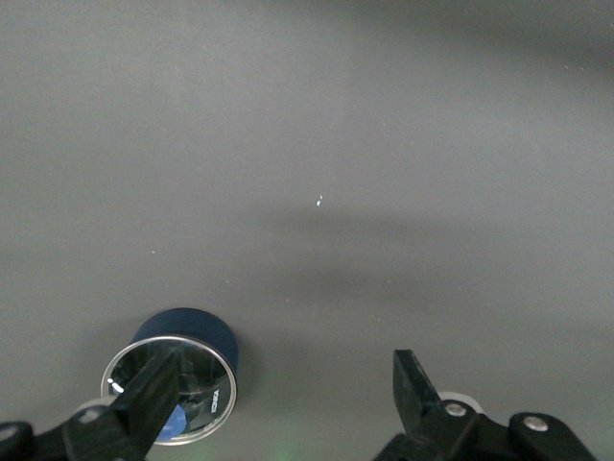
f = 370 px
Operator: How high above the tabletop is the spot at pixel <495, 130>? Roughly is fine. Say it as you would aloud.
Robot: zero centimetres
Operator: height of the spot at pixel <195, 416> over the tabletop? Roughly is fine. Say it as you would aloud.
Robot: eight centimetres
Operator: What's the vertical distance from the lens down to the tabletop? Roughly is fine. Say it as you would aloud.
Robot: fifty centimetres
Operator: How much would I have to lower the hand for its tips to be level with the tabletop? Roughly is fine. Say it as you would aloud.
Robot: thirty-seven centimetres
